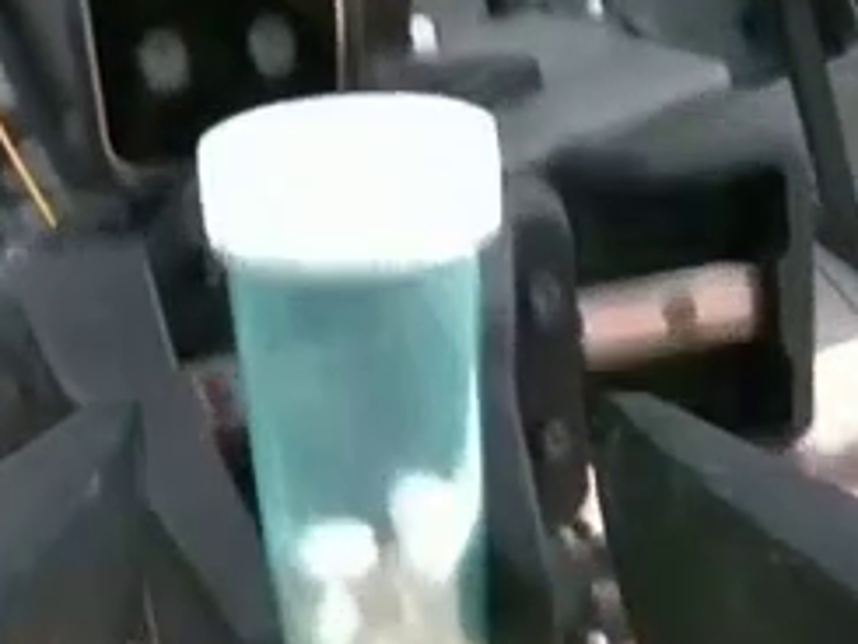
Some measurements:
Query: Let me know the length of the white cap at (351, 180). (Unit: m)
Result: about 0.027 m
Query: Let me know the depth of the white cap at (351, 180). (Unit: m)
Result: about 0.096 m
